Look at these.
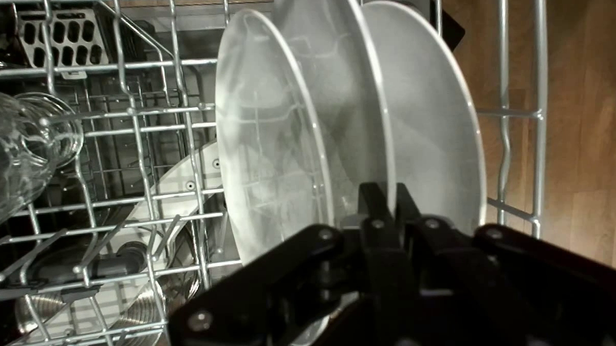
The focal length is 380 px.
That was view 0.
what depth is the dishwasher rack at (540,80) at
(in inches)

Maybe 7.6 inches.

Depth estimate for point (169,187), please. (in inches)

13.6 inches from the camera.

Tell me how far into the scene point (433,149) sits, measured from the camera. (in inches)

Somewhere near 7.3 inches.

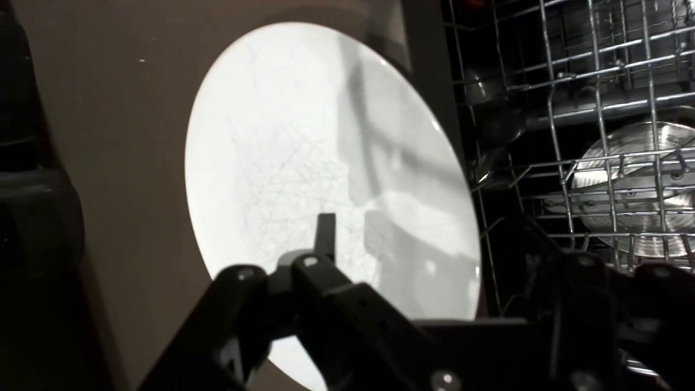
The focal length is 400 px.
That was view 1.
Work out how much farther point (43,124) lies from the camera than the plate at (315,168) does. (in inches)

Roughly 11.2 inches.

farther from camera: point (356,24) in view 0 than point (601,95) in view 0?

No.

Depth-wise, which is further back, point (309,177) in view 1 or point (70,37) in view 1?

The more distant is point (70,37) in view 1.

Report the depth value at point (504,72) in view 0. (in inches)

That's 8.7 inches.

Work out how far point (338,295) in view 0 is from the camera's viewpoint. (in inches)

Close to 4.9 inches.

